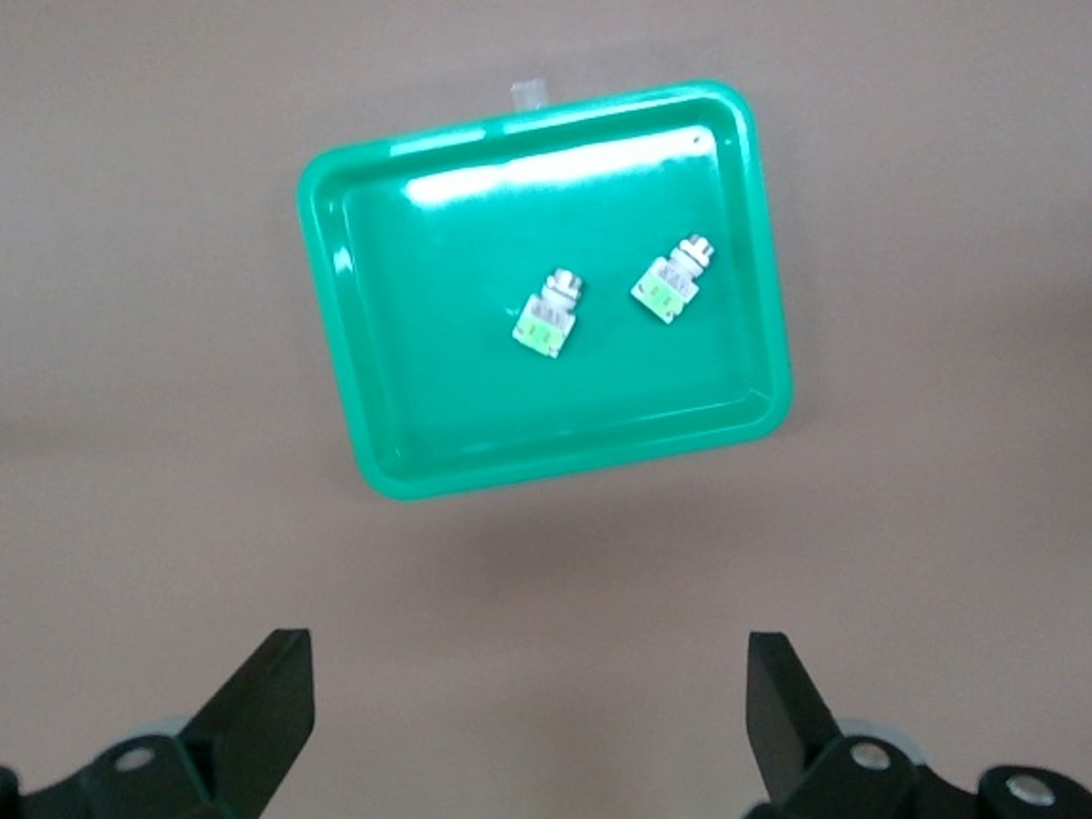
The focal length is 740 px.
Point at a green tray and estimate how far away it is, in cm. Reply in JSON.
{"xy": [345, 326], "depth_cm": 54.1}
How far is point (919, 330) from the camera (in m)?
0.57
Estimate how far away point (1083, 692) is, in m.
0.62
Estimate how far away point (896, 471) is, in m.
0.59
